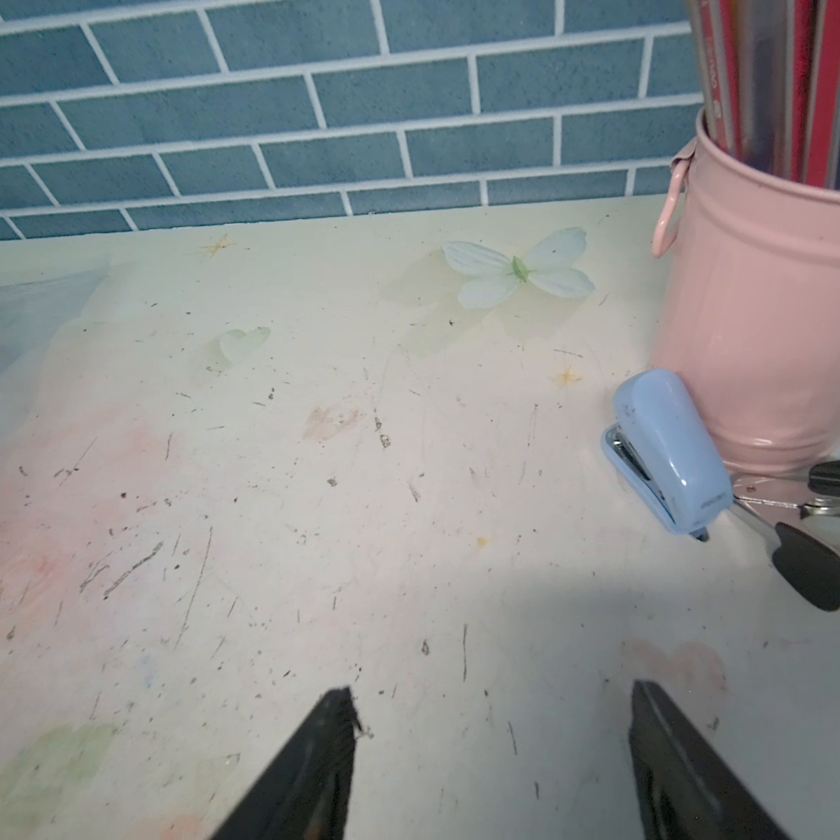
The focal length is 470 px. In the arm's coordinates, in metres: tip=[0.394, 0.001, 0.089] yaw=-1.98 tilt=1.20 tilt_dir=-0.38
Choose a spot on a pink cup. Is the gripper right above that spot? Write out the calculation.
Pink cup: at (810, 275)
Where the gripper would land: (504, 780)
Error right in the image ≈ 0.104 m
Error up in the image ≈ 0.109 m
Image right, in the arm's axes = (cos(yaw), sin(yaw)) = (cos(-1.98), sin(-1.98)) = (-0.398, -0.917)
Image up, in the arm's axes = (-sin(yaw), cos(yaw)) = (0.917, -0.398)
Move = error right · image right + error up · image up = 0.104 · (-0.398, -0.917) + 0.109 · (0.917, -0.398) = (0.059, -0.139) m
Goal = tip + move = (0.394, 0.001) + (0.059, -0.139) = (0.453, -0.138) m
Distance to move = √(0.059² + (-0.139)²) = 0.151 m
Lined up (within 0.02 m)? 0.151 ≥ 0.02, so no
